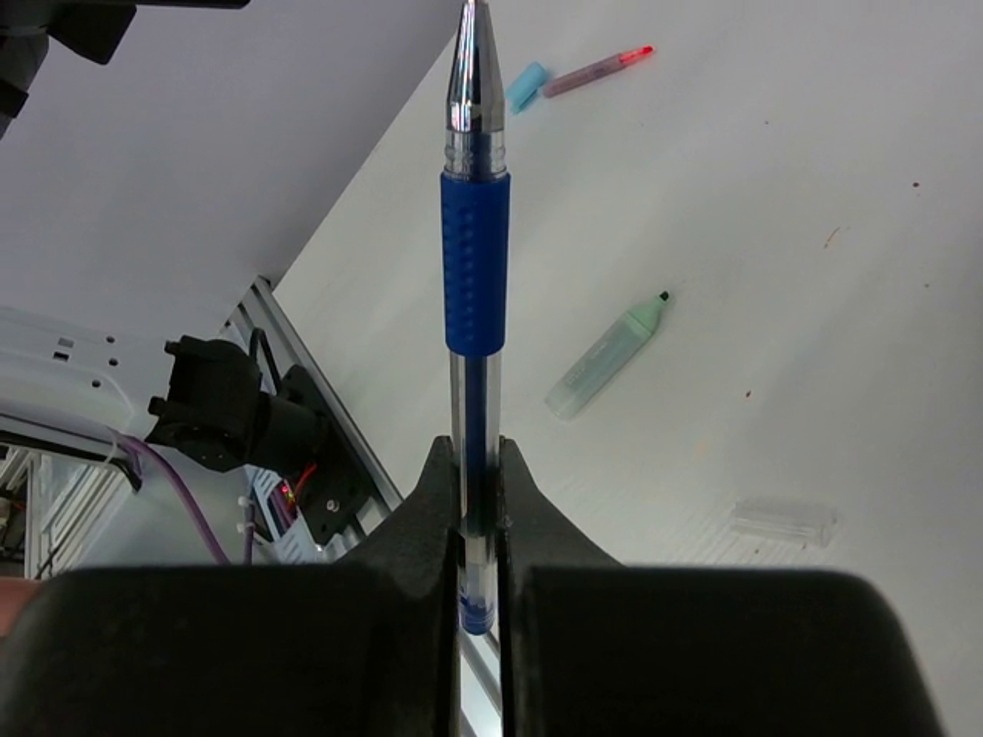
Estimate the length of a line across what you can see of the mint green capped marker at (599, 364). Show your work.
Actual span ≈ 10.4 cm
Edges: (554, 412), (667, 294)
Span in pixels = √((667 − 554)² + (412 − 294)²) = 163 px
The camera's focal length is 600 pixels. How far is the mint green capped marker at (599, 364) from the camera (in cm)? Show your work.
Distance = focal length × actual span / span in pixels = 600 × 10.4 / 163 = 38.3 cm
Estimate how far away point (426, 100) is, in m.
0.664
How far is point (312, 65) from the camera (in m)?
0.675
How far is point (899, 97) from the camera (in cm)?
33.0
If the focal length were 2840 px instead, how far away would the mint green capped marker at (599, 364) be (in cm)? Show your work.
Distance = focal length × actual span / span in pixels = 2840 × 10.4 / 163 = 181.2 cm
